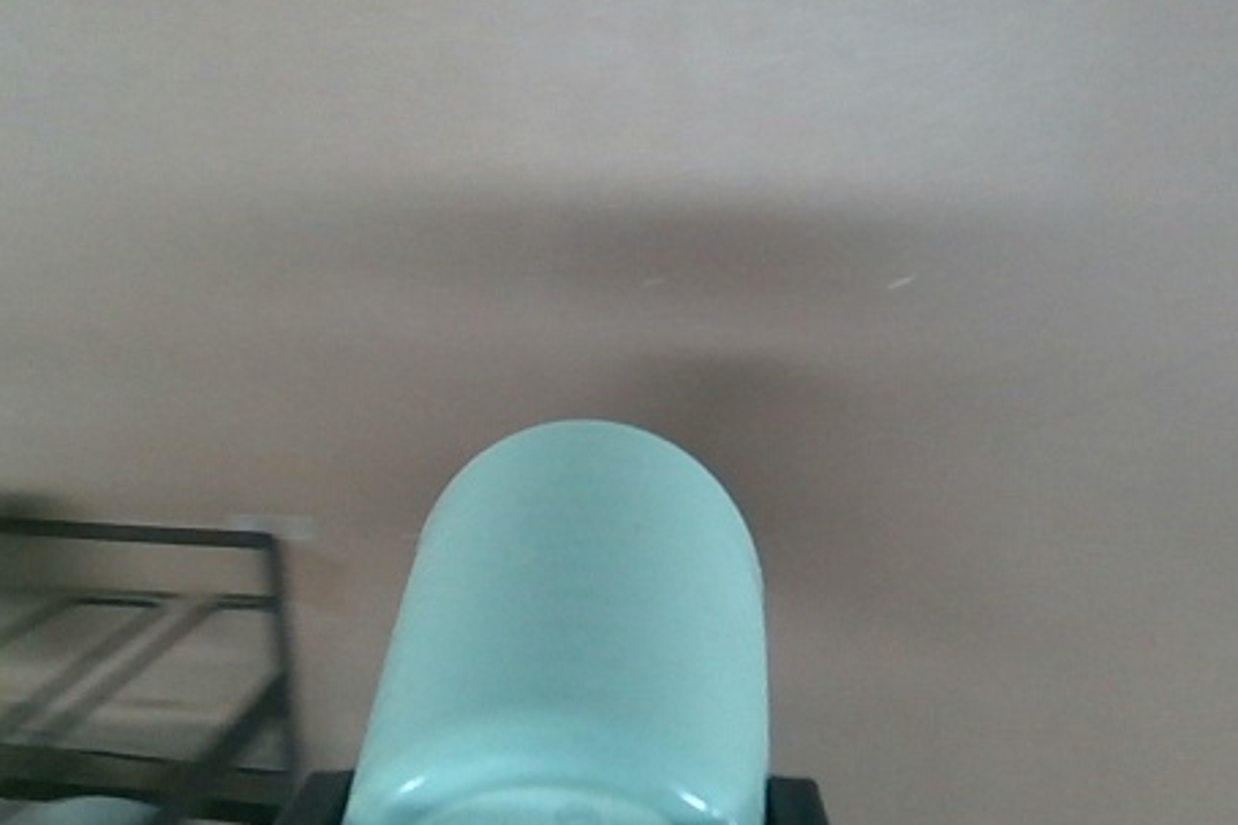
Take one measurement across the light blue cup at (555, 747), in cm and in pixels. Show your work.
Actual size ≈ 5.5 cm
Endpoints: (365, 744), (765, 752)
Size in the image = √((765 - 365)² + (752 - 744)²) = 400 px
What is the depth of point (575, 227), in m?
0.374
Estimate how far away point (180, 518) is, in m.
0.422
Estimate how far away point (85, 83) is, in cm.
37.5
